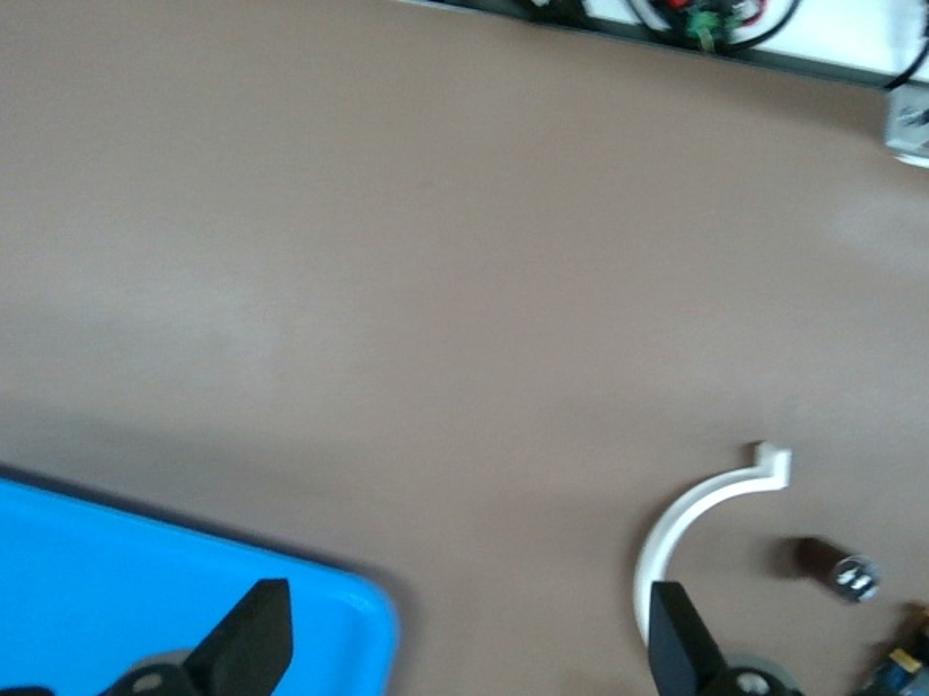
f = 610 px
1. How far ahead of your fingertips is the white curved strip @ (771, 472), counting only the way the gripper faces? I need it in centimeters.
22.7
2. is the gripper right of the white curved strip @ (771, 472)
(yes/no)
no
